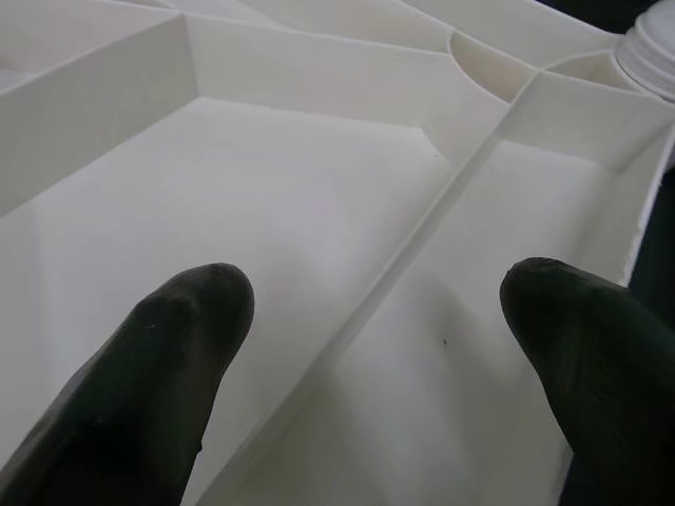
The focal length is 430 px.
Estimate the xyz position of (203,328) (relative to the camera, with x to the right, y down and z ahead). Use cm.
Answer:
(-2.5, 1.3, 7.5)

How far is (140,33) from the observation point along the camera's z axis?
7.16 inches

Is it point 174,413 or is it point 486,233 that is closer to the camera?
point 174,413

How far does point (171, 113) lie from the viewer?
0.701ft

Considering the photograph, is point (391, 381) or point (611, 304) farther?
point (391, 381)

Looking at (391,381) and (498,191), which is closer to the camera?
(391,381)

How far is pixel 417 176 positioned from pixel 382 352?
93 mm

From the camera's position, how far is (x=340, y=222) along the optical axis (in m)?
0.176

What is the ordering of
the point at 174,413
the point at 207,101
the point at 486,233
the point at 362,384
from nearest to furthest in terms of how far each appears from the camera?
the point at 174,413 → the point at 362,384 → the point at 486,233 → the point at 207,101

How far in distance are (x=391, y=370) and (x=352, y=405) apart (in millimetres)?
17

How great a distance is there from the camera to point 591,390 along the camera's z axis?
0.071 metres

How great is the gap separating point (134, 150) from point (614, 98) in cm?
21.1

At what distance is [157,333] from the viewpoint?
2.59 inches

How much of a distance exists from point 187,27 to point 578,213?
7.54 inches

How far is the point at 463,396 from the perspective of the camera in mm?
131

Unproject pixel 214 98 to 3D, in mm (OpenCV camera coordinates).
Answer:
(-67, -80, 221)

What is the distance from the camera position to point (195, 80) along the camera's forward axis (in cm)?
21.4

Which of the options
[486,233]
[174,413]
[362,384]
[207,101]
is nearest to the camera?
[174,413]

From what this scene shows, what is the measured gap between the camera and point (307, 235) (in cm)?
17.0

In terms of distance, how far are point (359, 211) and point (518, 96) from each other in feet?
0.287

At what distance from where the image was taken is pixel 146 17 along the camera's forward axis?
183mm

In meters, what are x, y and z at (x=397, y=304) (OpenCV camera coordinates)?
(0.019, 0.018, 0.149)

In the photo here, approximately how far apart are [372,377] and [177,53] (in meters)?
0.170
